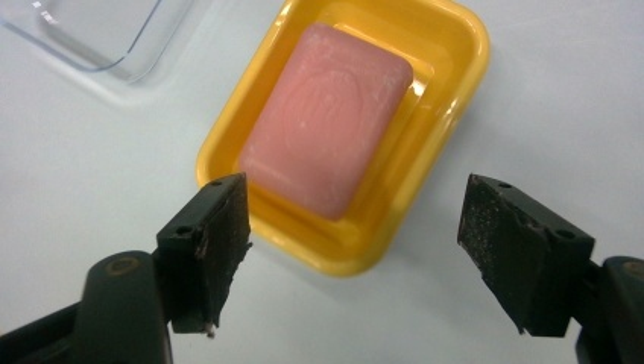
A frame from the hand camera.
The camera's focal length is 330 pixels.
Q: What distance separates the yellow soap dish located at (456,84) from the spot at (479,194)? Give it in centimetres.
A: 6.7
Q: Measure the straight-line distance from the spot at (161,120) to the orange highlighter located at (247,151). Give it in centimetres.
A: not visible
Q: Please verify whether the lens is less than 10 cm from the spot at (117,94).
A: no
